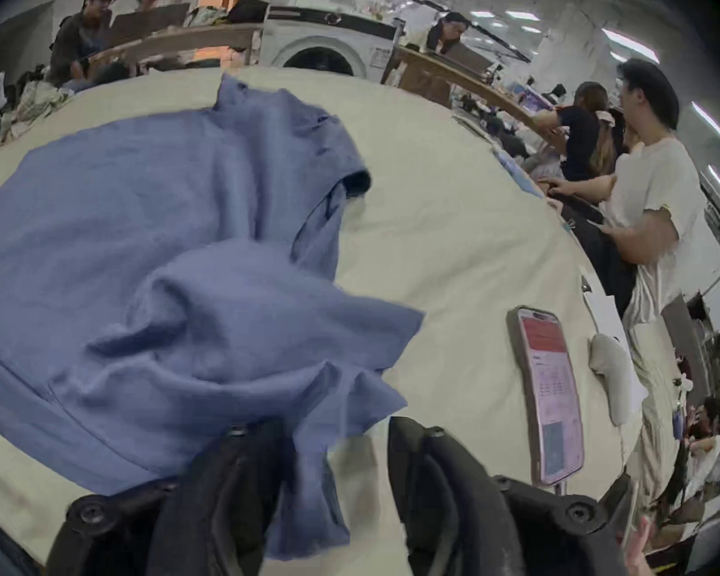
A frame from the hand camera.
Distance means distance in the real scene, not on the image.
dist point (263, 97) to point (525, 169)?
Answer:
The estimated distance from point (525, 169) to point (263, 97) is 161.9cm.
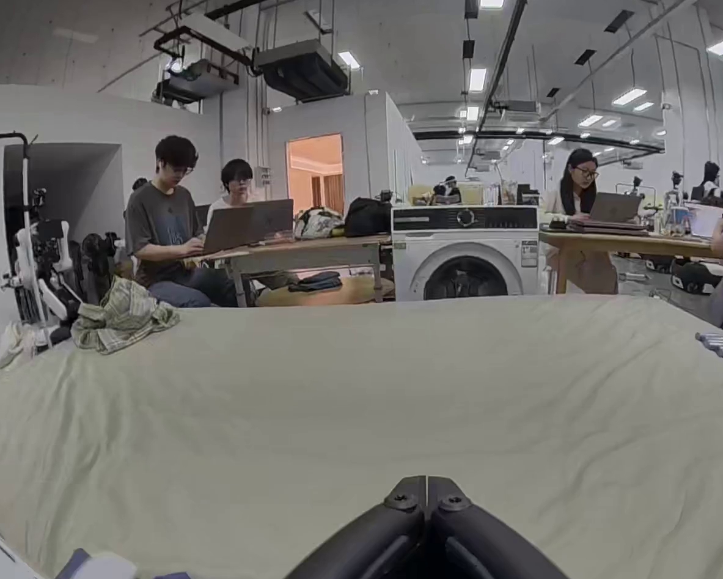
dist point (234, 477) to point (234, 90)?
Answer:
The estimated distance from point (234, 90) to point (234, 477) is 680.7cm.
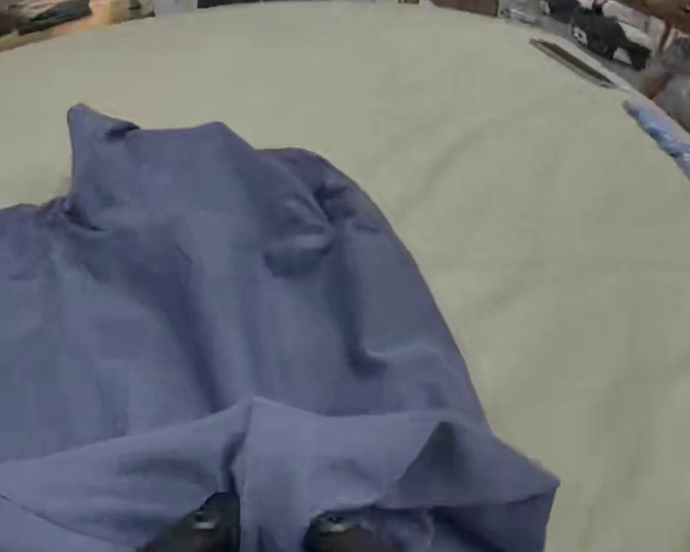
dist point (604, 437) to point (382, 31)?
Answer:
The estimated distance from point (382, 31) to point (604, 437) is 56.6cm.
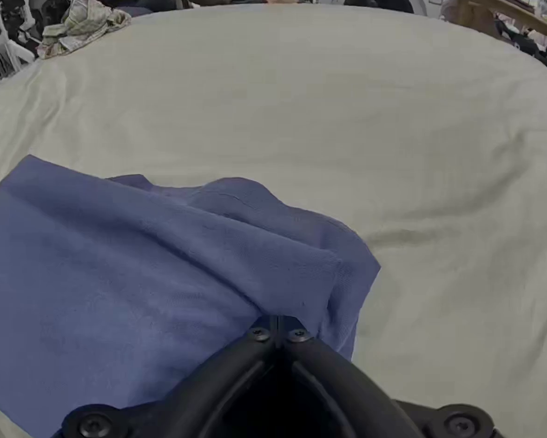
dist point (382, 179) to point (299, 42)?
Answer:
The estimated distance from point (299, 42) to point (382, 179) is 30.5cm.
